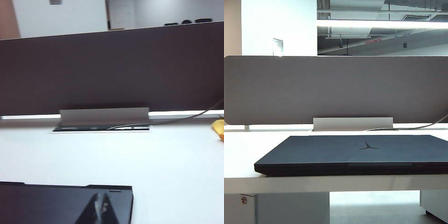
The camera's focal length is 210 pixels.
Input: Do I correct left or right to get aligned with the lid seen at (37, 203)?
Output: Left, as far as I can tell.
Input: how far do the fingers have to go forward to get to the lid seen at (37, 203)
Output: 20.6 cm ahead.
